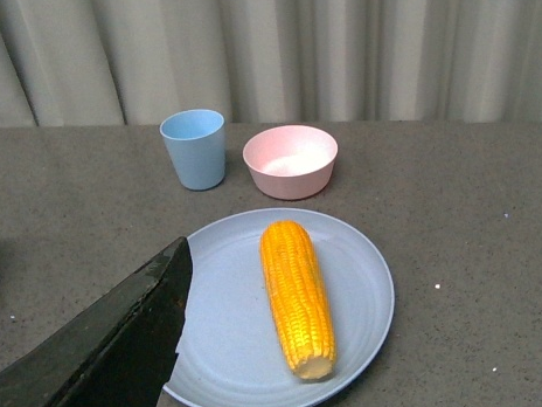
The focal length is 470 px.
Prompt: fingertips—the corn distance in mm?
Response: About 305 mm from the corn.

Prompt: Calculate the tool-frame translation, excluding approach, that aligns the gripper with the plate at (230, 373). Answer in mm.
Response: It's 90 mm to the left and 271 mm down.

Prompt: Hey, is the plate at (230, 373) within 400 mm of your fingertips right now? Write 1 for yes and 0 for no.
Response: 1

